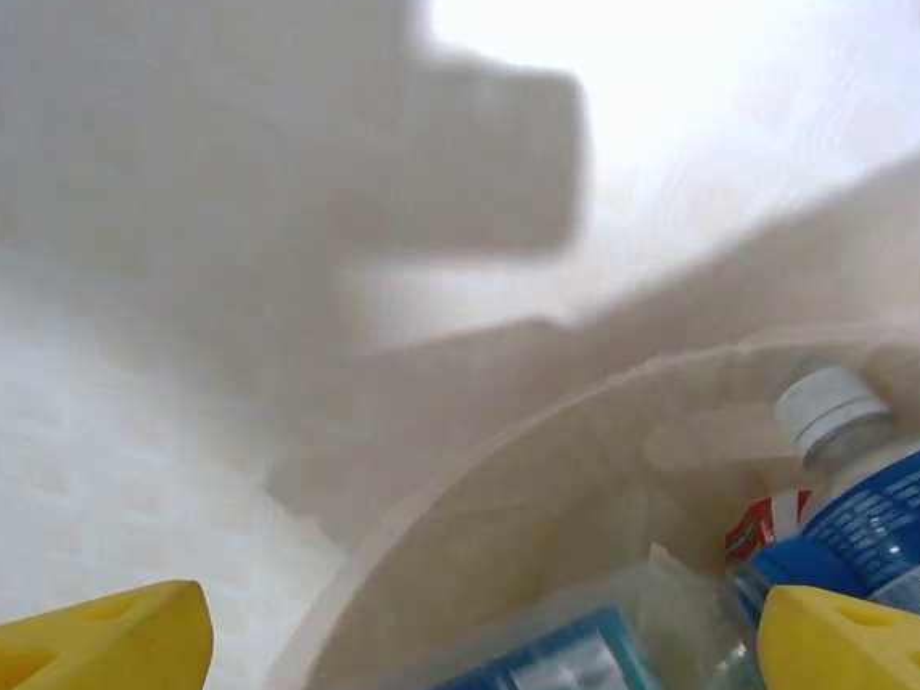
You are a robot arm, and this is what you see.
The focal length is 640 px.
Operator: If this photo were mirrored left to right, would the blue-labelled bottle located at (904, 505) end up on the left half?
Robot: yes
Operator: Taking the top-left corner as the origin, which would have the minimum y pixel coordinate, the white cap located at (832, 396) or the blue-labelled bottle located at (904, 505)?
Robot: the white cap
